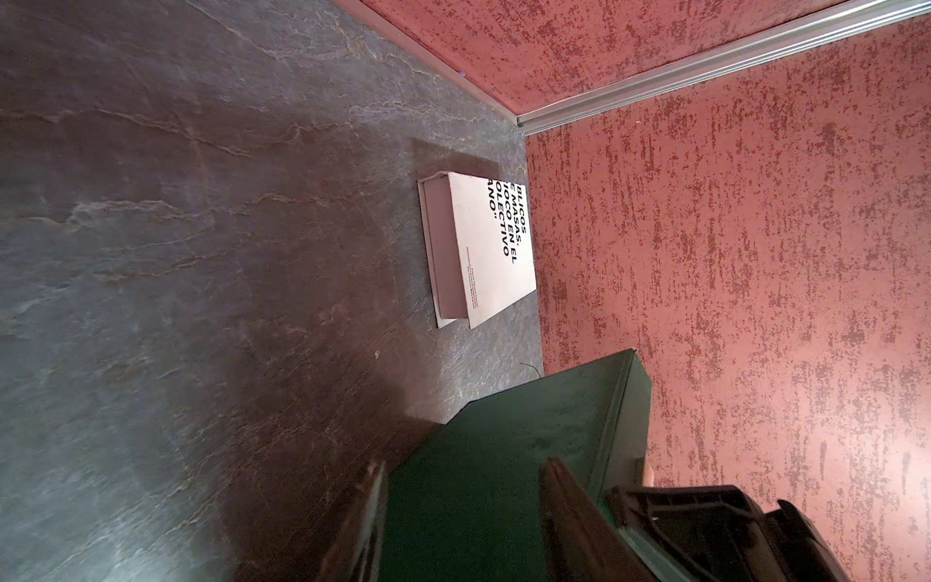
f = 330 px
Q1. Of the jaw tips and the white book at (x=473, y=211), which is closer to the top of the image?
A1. The white book at (x=473, y=211).

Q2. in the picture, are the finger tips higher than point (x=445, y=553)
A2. Yes.

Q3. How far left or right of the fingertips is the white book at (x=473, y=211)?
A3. 13 mm to the right.

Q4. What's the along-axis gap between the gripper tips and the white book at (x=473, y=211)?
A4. About 306 mm.

